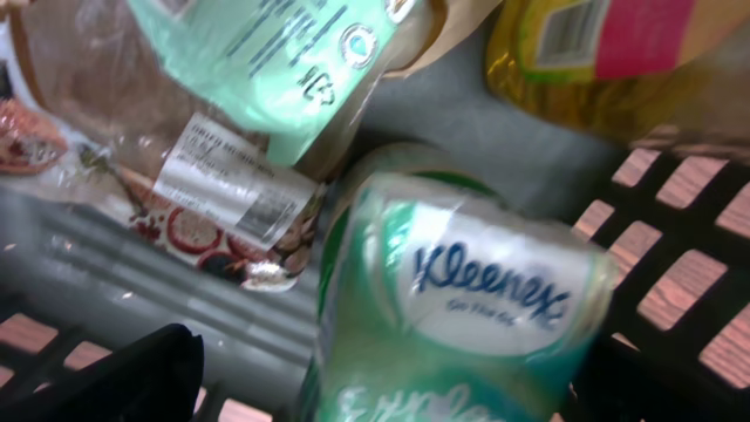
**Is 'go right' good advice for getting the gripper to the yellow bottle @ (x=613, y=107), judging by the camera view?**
yes

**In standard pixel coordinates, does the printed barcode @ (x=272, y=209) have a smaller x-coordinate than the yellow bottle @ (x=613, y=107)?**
yes

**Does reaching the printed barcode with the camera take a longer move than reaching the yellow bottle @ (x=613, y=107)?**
yes

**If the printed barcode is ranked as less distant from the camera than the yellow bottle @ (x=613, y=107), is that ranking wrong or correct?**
wrong

